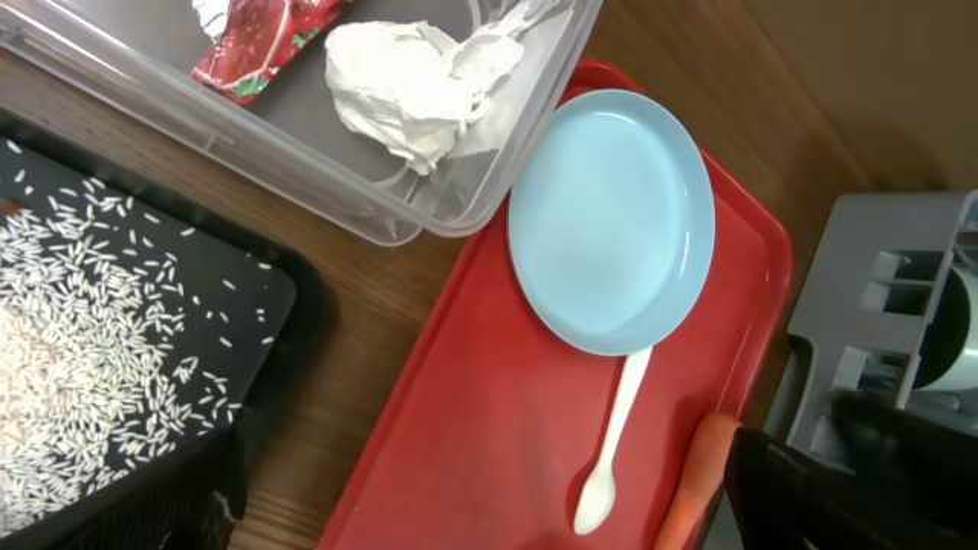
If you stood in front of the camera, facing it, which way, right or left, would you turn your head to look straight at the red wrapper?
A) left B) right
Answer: B
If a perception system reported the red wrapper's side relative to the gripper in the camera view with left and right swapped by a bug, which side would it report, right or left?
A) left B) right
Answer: B
